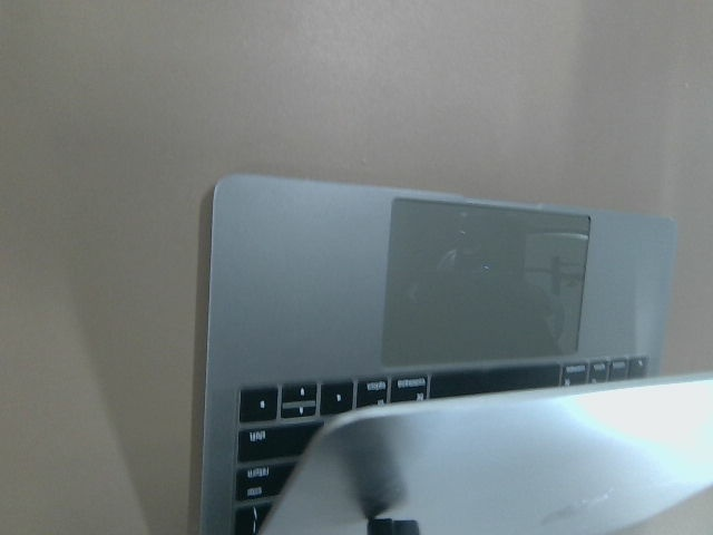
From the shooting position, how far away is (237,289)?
0.747 ft

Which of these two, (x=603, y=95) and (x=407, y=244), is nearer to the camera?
(x=407, y=244)

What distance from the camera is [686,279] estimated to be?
1.219 feet

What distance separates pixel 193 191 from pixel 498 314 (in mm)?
175

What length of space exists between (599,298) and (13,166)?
0.31m

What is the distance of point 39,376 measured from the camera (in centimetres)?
20.4

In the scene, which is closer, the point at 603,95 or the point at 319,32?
the point at 319,32

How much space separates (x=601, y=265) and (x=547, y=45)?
0.14 m

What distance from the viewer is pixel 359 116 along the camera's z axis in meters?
0.25

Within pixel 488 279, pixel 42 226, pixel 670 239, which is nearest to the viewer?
pixel 42 226

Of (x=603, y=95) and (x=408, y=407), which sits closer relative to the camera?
(x=408, y=407)

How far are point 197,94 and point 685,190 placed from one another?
328 mm

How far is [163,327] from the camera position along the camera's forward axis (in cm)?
22.2

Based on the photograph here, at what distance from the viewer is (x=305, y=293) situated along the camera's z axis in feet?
0.79

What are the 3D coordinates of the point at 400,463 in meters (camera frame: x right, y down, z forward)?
(0.013, 0.058, 0.156)

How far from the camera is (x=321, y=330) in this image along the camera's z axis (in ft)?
0.81

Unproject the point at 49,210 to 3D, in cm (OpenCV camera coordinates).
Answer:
(-11.8, -2.3, 19.9)

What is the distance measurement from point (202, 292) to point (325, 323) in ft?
0.19

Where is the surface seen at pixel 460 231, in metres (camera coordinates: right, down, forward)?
(0.055, -0.021, 0.274)

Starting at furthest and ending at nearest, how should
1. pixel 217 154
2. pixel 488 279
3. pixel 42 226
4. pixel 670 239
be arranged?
pixel 670 239 → pixel 488 279 → pixel 217 154 → pixel 42 226

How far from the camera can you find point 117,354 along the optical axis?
0.22 meters

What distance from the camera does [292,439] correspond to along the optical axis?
246 mm
